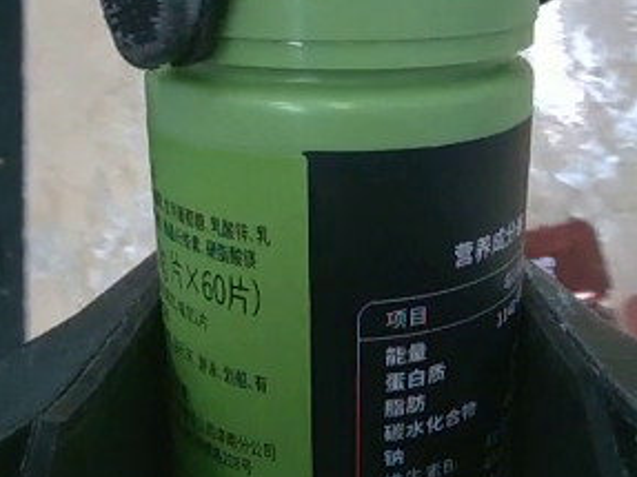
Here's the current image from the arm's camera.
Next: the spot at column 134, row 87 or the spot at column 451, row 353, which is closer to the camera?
The spot at column 451, row 353
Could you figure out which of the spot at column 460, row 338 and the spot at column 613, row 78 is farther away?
The spot at column 613, row 78
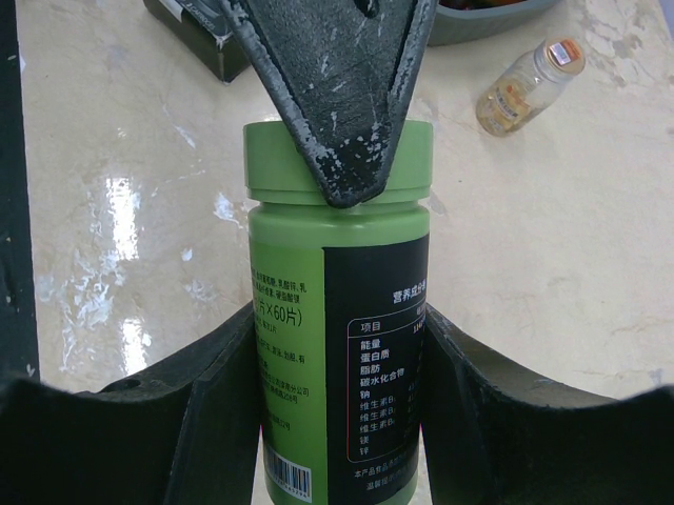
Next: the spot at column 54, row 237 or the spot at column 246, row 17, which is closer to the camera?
The spot at column 246, row 17
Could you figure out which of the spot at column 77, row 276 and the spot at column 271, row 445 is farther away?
The spot at column 77, row 276
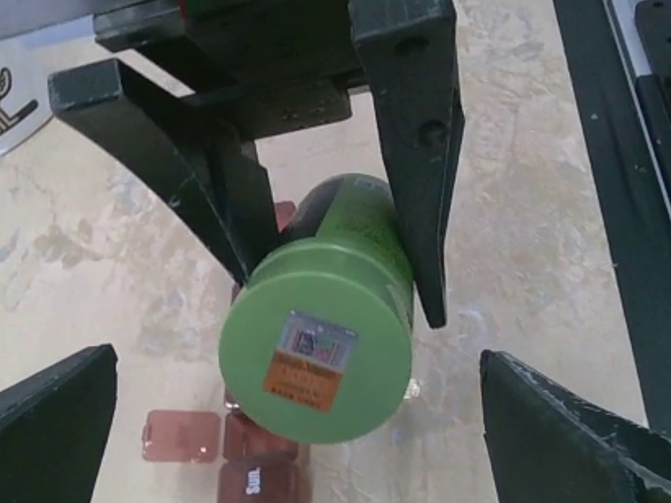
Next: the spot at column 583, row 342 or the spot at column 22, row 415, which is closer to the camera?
The spot at column 22, row 415
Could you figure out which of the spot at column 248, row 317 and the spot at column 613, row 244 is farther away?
The spot at column 613, row 244
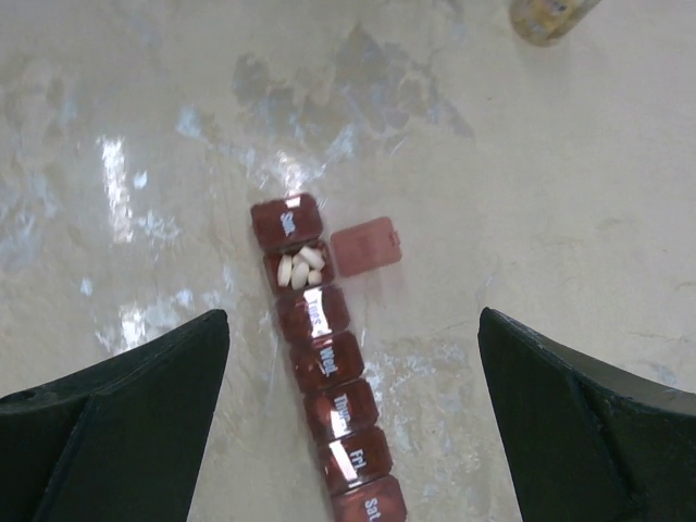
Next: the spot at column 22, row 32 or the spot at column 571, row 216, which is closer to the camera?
The spot at column 22, row 32
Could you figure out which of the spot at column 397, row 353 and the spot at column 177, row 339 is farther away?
The spot at column 397, row 353
